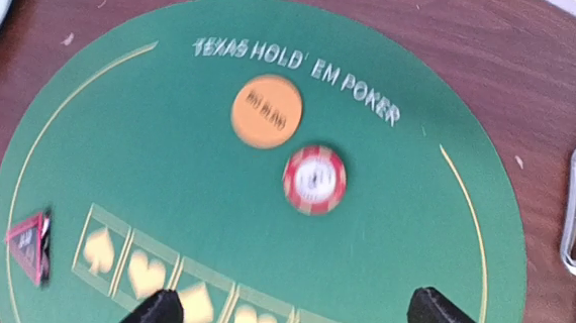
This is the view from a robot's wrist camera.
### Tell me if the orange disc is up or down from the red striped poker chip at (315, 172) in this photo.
Up.

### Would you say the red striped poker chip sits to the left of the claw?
No.

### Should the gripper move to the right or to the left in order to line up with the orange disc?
Left.

